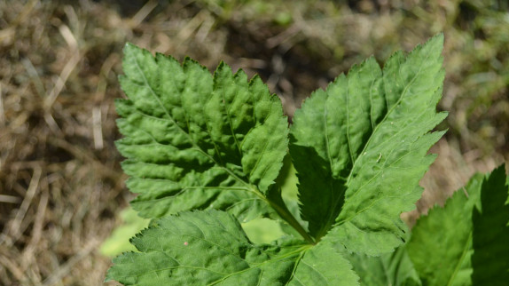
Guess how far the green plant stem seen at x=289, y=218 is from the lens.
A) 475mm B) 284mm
B)
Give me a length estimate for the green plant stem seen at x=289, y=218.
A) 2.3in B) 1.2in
B)
